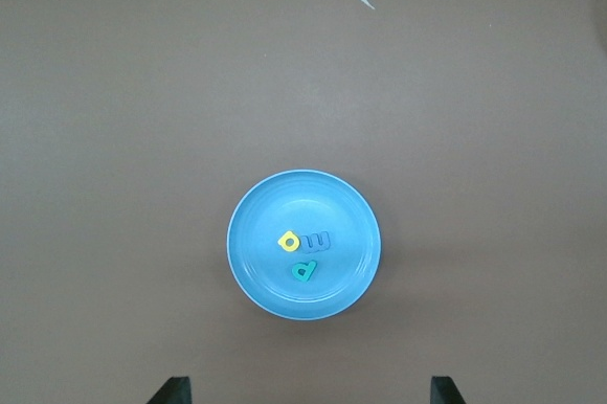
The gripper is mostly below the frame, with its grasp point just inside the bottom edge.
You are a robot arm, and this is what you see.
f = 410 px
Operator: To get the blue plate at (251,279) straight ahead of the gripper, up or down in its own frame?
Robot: down
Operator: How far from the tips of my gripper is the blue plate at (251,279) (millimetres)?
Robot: 385 mm
